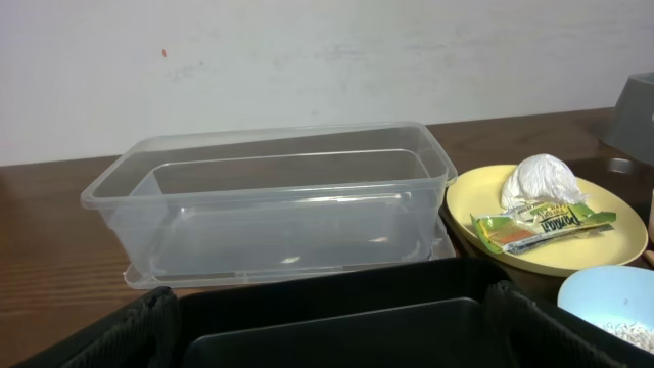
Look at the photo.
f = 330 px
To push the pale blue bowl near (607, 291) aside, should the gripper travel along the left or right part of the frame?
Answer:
right
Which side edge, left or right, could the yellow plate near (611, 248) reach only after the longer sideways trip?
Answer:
left
